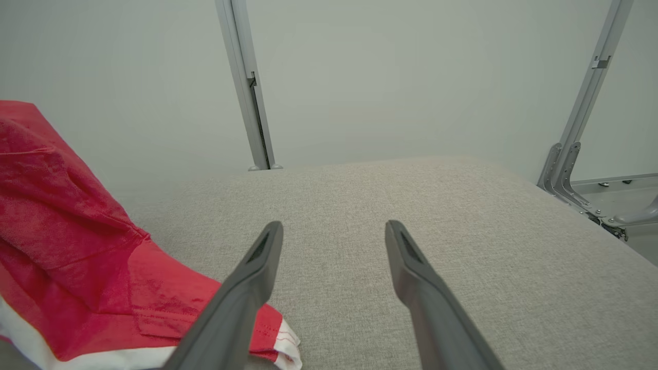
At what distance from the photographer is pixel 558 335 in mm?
179

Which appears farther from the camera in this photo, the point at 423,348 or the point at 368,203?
the point at 368,203

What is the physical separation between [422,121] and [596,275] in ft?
2.131

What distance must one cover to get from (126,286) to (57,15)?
0.811 meters

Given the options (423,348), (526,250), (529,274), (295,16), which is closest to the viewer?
(423,348)

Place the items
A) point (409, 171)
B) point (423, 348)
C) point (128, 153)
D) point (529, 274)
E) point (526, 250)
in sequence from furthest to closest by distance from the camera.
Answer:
point (128, 153) > point (409, 171) > point (526, 250) > point (529, 274) > point (423, 348)

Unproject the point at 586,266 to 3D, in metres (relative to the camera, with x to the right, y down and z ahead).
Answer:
(0.246, 0.057, 0.232)

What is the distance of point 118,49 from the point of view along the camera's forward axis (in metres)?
0.618

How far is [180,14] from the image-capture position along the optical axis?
0.594m

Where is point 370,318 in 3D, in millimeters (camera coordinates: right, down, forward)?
(32, 86, 196)

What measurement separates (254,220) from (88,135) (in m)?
0.777

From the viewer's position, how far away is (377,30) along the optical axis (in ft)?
2.113

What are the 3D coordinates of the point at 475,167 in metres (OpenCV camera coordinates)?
(0.253, -0.068, 0.436)

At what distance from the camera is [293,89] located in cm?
70.7

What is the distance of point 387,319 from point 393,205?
0.163 meters

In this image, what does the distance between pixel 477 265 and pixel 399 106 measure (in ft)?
2.068

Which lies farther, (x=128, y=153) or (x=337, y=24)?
(x=128, y=153)

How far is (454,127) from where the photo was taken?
80.1 centimetres

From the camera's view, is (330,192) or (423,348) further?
(330,192)

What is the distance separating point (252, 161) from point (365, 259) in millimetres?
659

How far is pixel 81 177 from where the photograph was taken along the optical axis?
7.50 inches

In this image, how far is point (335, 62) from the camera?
678mm

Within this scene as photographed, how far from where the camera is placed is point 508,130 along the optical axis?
2.690 feet
